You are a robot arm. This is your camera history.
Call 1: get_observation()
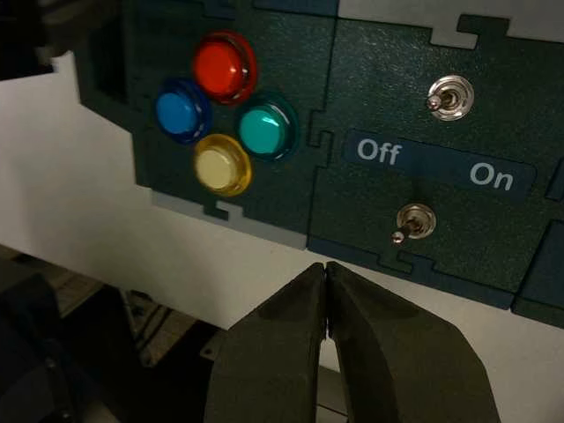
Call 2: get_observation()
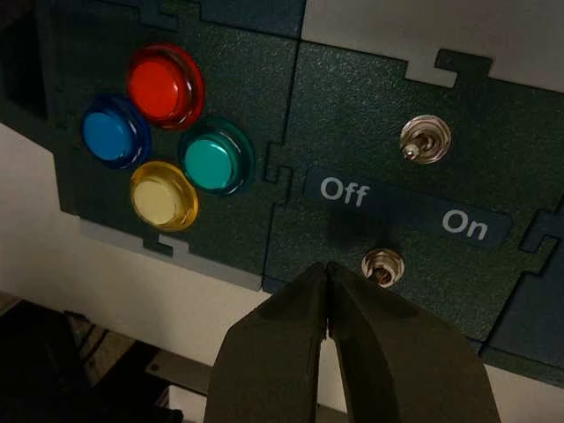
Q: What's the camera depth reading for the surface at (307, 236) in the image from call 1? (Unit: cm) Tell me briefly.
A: 19.4cm or so.
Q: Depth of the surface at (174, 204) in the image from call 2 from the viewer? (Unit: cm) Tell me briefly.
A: Somewhere near 16.4cm.
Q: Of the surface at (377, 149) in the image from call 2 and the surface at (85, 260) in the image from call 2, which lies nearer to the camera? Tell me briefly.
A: It's the surface at (377, 149) in the image from call 2.
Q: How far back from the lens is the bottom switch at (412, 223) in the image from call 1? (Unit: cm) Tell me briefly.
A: I'd say 16.4cm.
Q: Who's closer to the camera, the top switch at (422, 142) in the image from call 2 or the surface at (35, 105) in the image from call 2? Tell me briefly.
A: That would be the top switch at (422, 142) in the image from call 2.
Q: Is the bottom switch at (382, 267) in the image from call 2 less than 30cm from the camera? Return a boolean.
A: true
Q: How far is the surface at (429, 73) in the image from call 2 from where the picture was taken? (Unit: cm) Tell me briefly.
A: Depth: 11.9cm.
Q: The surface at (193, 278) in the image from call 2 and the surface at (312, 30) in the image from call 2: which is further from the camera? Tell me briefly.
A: The surface at (193, 278) in the image from call 2 is further.
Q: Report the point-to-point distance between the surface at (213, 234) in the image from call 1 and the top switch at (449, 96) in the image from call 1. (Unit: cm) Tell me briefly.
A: Just about 23.5cm.
